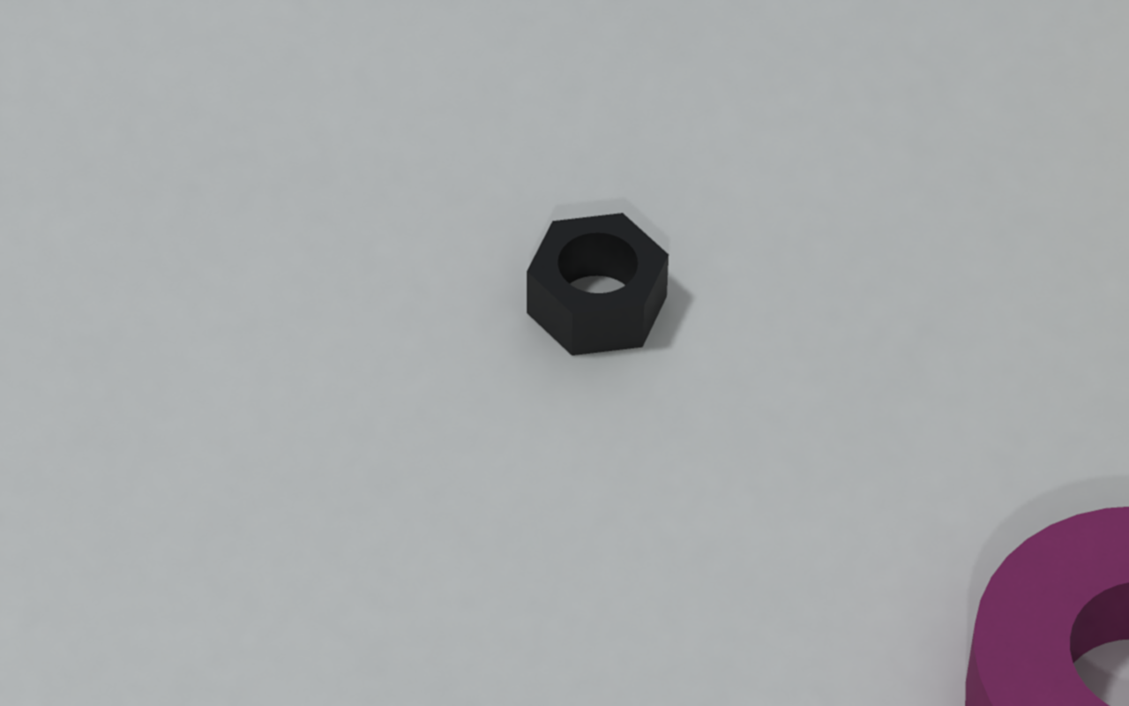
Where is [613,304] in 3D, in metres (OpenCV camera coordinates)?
(0.010, -0.010, 0.760)

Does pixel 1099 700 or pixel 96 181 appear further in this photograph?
pixel 96 181

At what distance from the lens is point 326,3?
0.835 metres

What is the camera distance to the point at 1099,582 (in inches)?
27.95

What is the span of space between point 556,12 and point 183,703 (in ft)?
0.655

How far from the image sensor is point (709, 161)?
80.5cm

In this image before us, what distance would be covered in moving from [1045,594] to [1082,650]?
0.064ft

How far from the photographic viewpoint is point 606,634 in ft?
2.376

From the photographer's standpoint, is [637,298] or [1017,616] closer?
[1017,616]

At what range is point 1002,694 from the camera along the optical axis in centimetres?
69.3

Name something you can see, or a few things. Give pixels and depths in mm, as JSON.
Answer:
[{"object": "nut", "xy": [597, 256], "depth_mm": 779}]

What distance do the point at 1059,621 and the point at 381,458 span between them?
142 mm

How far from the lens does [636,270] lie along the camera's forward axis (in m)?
0.772

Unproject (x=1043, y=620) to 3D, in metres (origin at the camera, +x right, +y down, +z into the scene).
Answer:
(0.090, 0.050, 0.704)

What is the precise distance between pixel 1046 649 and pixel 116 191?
0.749ft

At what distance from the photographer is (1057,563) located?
28.05 inches

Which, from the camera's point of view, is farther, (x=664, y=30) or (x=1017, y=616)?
(x=664, y=30)

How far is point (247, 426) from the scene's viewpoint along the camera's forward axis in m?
0.757
